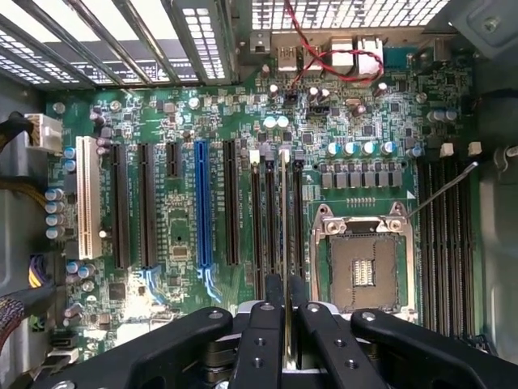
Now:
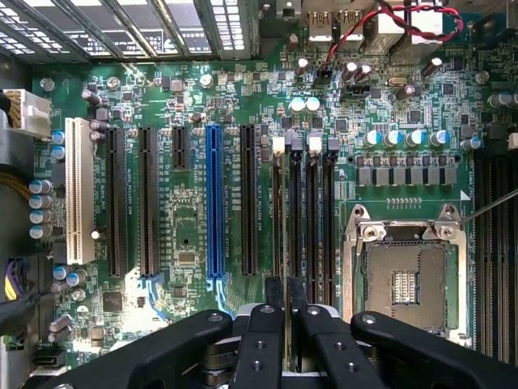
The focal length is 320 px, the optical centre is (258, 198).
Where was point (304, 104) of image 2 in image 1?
[276, 122]
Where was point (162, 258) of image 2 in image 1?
[159, 253]
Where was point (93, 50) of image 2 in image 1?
[97, 78]
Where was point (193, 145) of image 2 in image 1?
[184, 157]
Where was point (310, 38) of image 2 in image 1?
[279, 68]
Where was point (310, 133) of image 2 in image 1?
[281, 145]
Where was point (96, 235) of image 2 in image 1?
[103, 234]
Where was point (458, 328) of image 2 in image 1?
[408, 305]
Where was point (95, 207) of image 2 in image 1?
[101, 210]
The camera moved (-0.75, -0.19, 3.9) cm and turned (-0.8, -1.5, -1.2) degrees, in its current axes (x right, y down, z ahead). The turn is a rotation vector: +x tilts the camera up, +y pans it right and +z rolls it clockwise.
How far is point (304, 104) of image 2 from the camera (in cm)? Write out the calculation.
Match in image 1: (276, 122)
Lens distortion: small
Corrected for the turn = (276, 122) rotated by (0.8, 1.5, 1.2) degrees = (286, 118)
Shift in x = 286 - 304 = -18 px
Pixels from centre = 286 - 258 = 28 px
Depth = (focal length * move right - pixels from centre * move ahead) / shift = (320 * (-0.75) - 28 * 3.9) / (-18) = (-240 - 109.2) / (-18) = -349.2 / (-18) = 19.4 cm
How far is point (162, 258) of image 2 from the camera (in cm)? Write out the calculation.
Match in image 1: (159, 253)
Lens distortion: small
Corrected for the turn = (159, 253) rotated by (0.8, 1.5, 1.2) degrees = (167, 246)
Shift in y = 246 - 258 = -12 px
Pixels from centre = 246 - 198 = 48 px
Depth = (focal length * move down - pixels from centre * move ahead) / shift = (320 * (-0.19) - 48 * 3.9) / (-12) = (-60.8 - 187.2) / (-12) = -248 / (-12) = 20.7 cm
